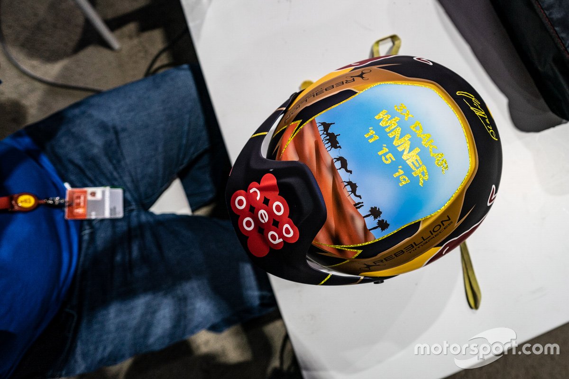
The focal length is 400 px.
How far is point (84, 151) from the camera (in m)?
0.661
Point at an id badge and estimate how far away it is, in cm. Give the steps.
Pixel: (94, 203)
Edges: (67, 204), (122, 202)
Size in pixels = sqrt((122 - 67)^2 + (204 - 202)^2) = 55 px
True size ≈ 9.1 cm
Depth = focal length * true size / size in pixels = 400 * 9.1 / 55 = 66.2 cm
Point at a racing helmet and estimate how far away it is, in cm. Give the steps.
Pixel: (367, 173)
Edges: (237, 232), (492, 119)
Size in pixels = sqrt((492 - 237)^2 + (232 - 119)^2) = 279 px
True size ≈ 32.7 cm
Depth = focal length * true size / size in pixels = 400 * 32.7 / 279 = 46.9 cm
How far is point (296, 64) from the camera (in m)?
0.640
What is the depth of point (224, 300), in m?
0.669
